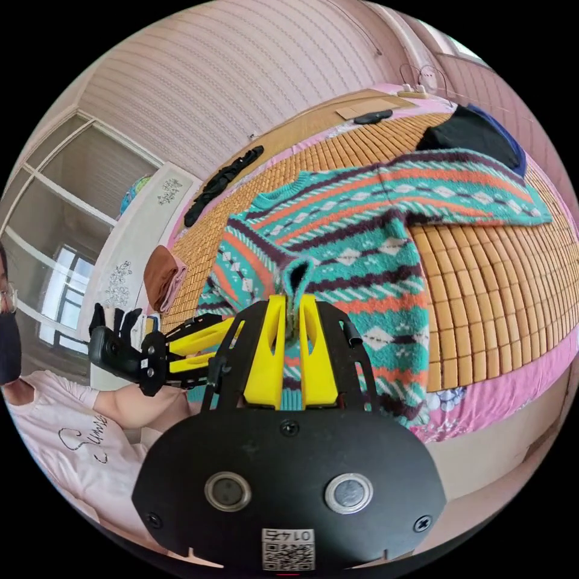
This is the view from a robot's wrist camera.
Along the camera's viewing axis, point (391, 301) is 8.0 inches out.
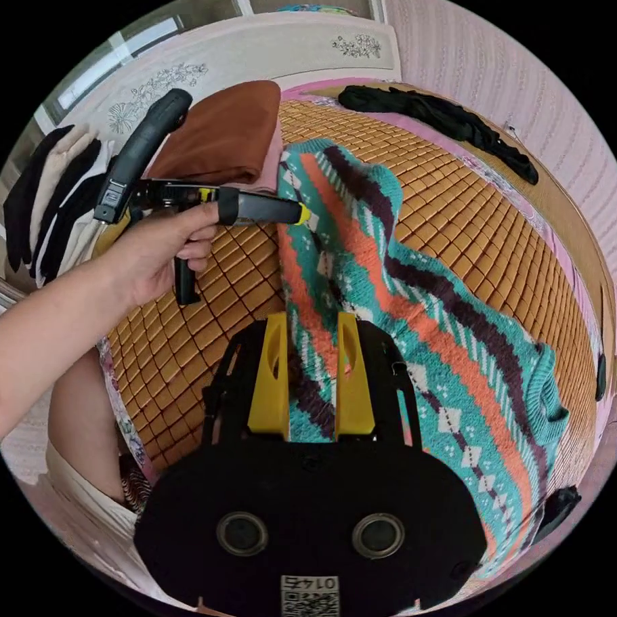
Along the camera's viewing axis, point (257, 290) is 8.3 inches out.
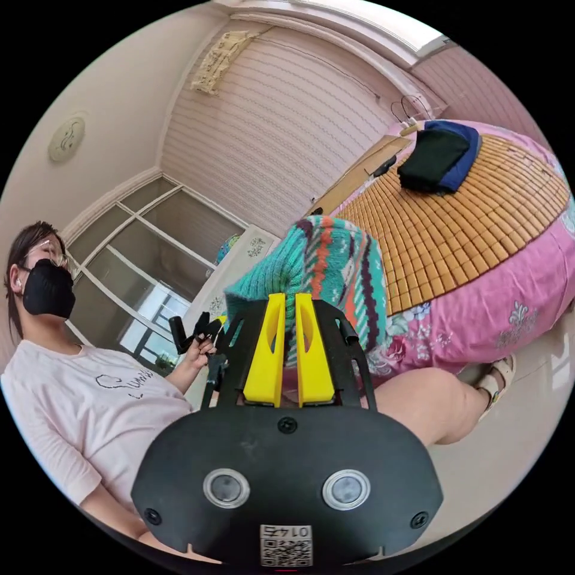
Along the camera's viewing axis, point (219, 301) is 63.1 inches out.
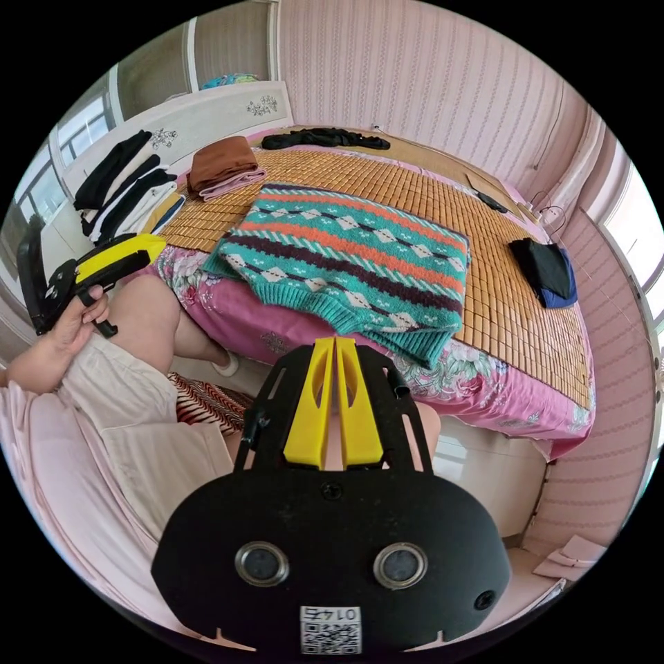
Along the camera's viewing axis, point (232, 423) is 11.3 inches out.
